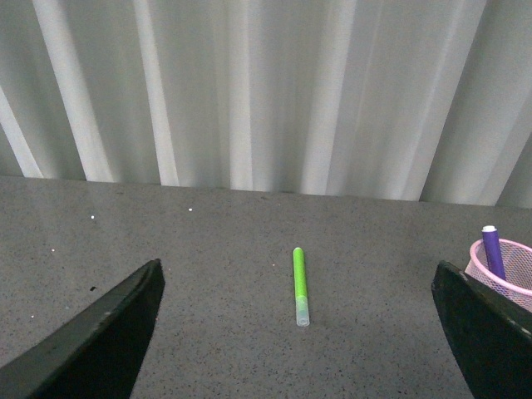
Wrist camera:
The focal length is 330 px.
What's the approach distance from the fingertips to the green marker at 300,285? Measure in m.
0.25 metres

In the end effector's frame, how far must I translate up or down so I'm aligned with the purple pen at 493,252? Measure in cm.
down by 17 centimetres

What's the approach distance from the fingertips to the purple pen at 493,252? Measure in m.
0.23 metres

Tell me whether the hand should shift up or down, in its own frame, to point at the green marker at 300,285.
down

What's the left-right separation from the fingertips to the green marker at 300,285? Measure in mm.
right by 38 millimetres

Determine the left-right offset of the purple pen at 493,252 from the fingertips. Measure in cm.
right by 26 centimetres

